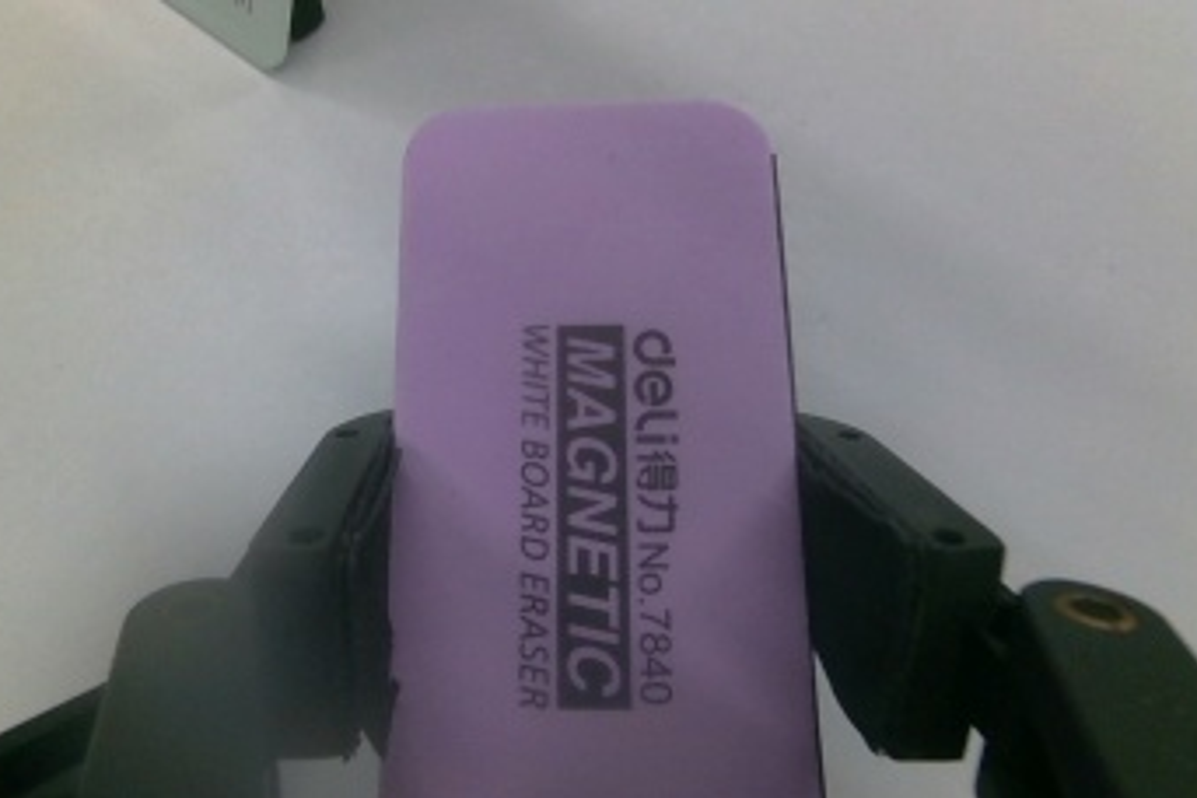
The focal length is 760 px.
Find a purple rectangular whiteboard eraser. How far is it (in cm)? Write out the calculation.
Location: (607, 708)
Endpoints: (400, 470), (792, 470)
Size in pixels = 792 - 400 = 392 px
Actual size ≈ 4.5 cm
Depth = focal length * actual size / size in pixels = 760 * 4.5 / 392 = 8.7 cm
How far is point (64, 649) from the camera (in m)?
0.134
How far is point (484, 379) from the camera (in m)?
0.090
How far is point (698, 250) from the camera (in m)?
0.092
